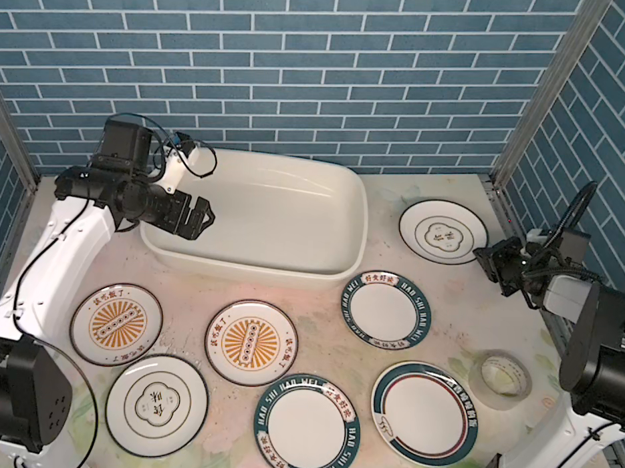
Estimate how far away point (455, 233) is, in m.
1.05
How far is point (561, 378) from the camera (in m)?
0.55
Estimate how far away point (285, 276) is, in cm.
94.9
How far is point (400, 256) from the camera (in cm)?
108.8
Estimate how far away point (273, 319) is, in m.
0.98
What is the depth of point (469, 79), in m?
1.06
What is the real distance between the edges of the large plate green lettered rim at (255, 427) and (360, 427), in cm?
18.0
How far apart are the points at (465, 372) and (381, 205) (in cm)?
42.9
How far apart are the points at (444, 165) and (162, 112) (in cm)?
71.9
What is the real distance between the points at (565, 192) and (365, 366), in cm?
56.6
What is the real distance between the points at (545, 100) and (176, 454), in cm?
105.1
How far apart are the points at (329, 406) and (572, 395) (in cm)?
41.6
